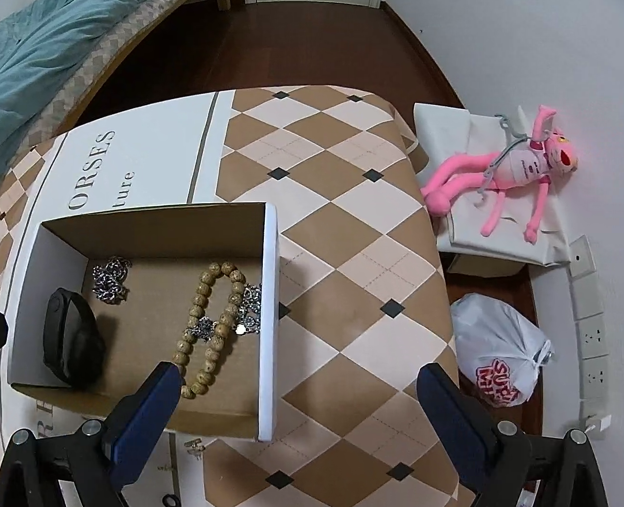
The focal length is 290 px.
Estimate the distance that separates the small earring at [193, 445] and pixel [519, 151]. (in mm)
757 millimetres.
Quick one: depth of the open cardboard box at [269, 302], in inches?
5.1 inches.
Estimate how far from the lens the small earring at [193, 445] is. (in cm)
15.5 centimetres.
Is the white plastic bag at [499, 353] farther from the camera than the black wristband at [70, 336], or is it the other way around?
The white plastic bag.
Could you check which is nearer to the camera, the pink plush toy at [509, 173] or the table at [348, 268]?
The table.
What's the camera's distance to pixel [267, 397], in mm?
112 millimetres.
